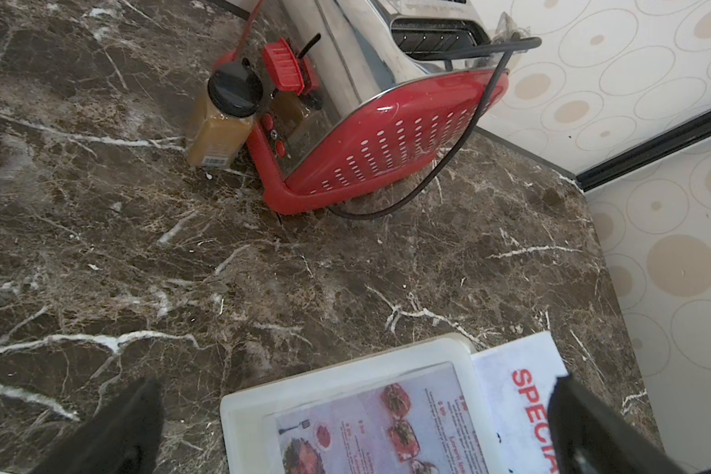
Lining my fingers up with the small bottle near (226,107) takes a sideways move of 102 mm left.
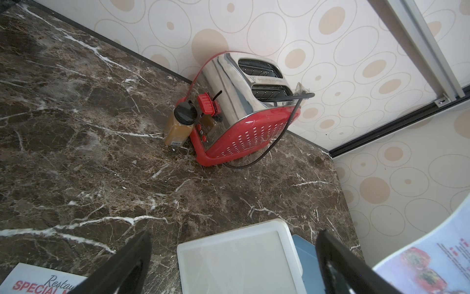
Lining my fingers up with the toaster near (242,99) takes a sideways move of 18 mm right.
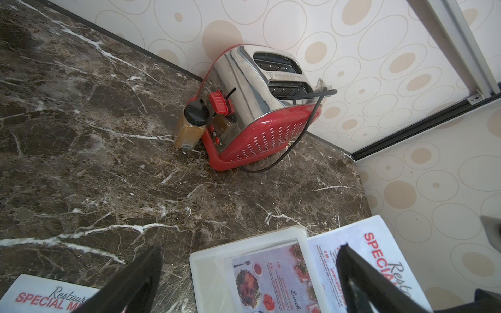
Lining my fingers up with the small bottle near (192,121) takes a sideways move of 98 mm left.
